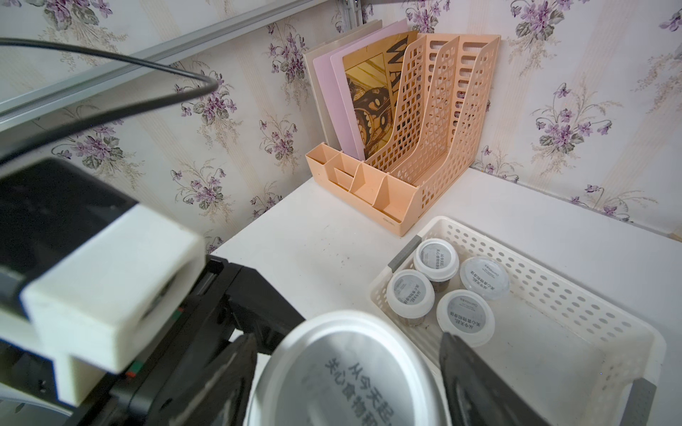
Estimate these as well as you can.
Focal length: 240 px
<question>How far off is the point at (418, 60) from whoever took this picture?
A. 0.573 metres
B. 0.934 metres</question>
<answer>A.</answer>
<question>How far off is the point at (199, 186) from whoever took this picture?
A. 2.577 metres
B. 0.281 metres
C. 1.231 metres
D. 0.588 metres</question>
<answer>D.</answer>
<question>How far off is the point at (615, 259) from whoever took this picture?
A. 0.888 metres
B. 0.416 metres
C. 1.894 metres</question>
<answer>B.</answer>
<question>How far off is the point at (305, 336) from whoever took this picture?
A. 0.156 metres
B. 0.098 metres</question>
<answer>B.</answer>
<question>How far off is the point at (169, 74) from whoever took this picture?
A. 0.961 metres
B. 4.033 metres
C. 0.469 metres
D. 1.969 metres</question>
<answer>C.</answer>
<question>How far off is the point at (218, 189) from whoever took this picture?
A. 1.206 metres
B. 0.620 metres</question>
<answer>B.</answer>
